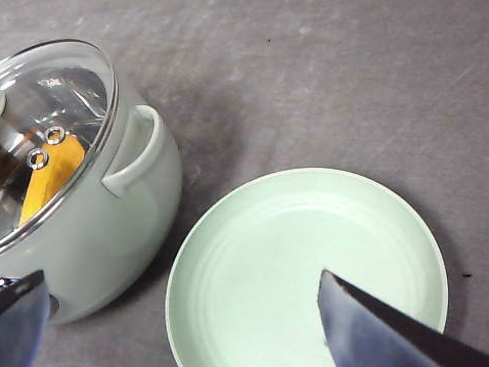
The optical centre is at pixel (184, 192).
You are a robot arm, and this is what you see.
Assuming camera axes x right, y down, z forward, what's the position vector of the yellow-orange corn with respect to the gripper fingertips, in centimeters? (-12.1, -3.8, 28.7)
Could you estimate how far the steamer is from the gripper's fingertips in each direction? Please give signed x, y, z in centimeters, where the axes are x right, y down, z forward. (-4.5, -0.8, 22.7)
